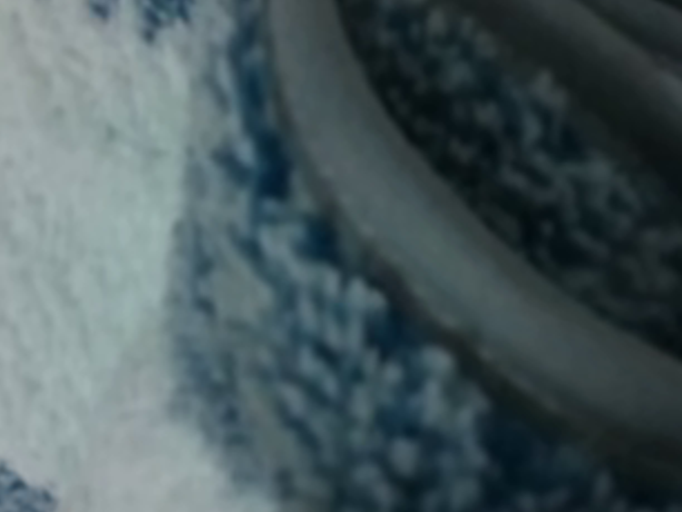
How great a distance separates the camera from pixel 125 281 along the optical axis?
0.222 m

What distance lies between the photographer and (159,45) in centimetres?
20.4

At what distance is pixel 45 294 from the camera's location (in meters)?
0.230

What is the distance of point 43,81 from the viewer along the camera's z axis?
213 mm
